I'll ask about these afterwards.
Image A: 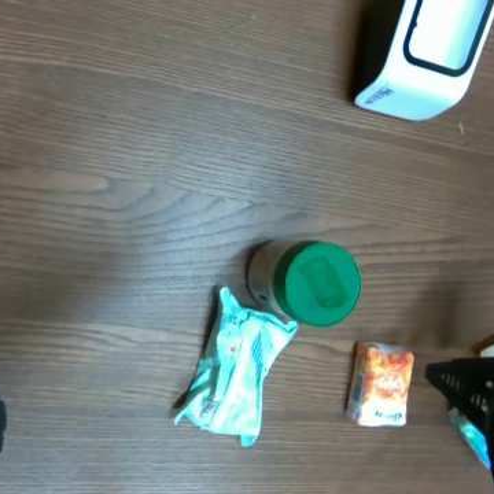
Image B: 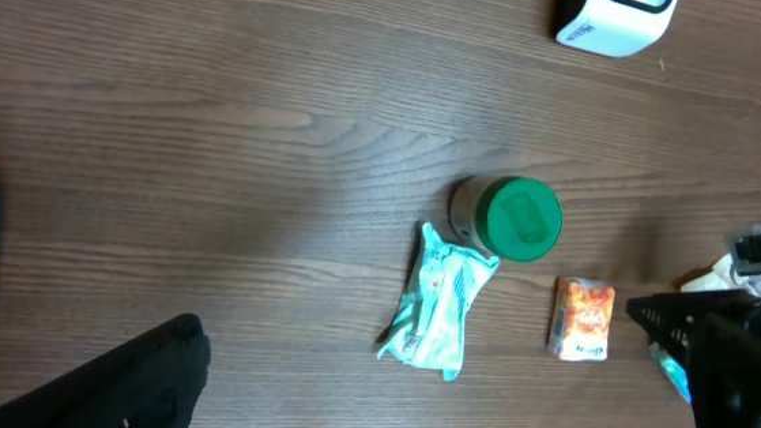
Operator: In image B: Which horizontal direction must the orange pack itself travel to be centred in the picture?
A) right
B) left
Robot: B
